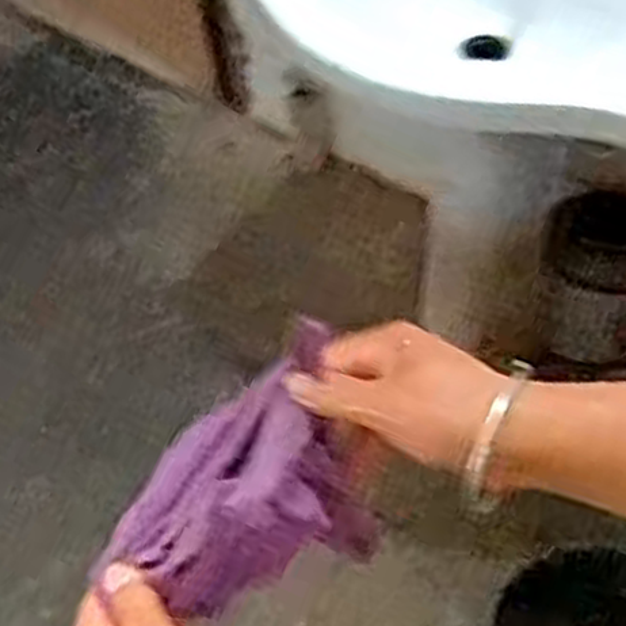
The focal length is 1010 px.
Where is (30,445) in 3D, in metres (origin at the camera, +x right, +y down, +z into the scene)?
(-0.484, 0.224, 1.724)

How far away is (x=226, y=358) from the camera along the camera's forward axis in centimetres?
181.9

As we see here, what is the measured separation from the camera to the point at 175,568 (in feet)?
1.543

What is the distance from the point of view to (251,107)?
2.111m

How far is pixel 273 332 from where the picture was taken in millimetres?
1849

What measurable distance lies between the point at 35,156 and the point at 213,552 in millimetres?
1705

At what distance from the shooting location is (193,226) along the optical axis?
2025 mm

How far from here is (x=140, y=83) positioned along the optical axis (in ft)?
6.883

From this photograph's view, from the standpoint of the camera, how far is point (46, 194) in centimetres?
205.0

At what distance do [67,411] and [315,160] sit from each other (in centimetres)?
67.8

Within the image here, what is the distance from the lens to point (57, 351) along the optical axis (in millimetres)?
1781

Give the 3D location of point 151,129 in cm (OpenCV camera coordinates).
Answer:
(-33.5, -37.9, 204.7)

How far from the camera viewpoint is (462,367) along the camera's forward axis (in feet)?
1.559

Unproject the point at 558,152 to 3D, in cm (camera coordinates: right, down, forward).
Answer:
(27.6, -18.2, 114.6)
